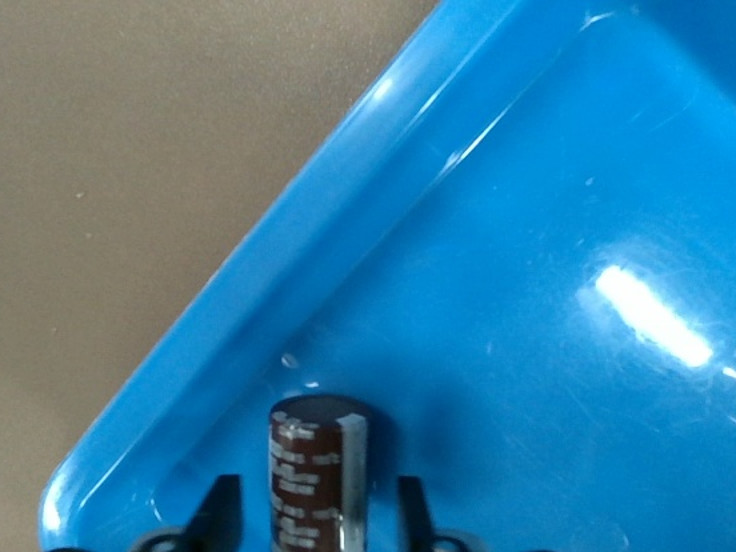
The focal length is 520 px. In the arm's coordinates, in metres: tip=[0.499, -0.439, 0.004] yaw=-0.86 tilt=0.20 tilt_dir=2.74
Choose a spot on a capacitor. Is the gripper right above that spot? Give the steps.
Capacitor: at (316, 432)
Going straight down, the gripper lands at: (317, 521)
Gap right in the picture: about 0.006 m
Gap up in the picture: about 0.039 m
Picture right, in the arm's axes = (cos(yaw), sin(yaw)) = (cos(-0.86), sin(-0.86)) = (0.652, -0.758)
Picture up, in the arm's axes = (-sin(yaw), cos(yaw)) = (0.758, 0.652)
Move = gap right * picture right + gap up * picture up = 0.006 * (0.652, -0.758) + 0.039 * (0.758, 0.652) = (0.033, 0.021) m
Target = tip + move = (0.499, -0.439) + (0.033, 0.021) = (0.532, -0.418) m
Length of the move = sqrt(0.033^2 + 0.021^2) = 0.039 m
Lined up (within 0.02 m)? 0.039 >= 0.02, so no
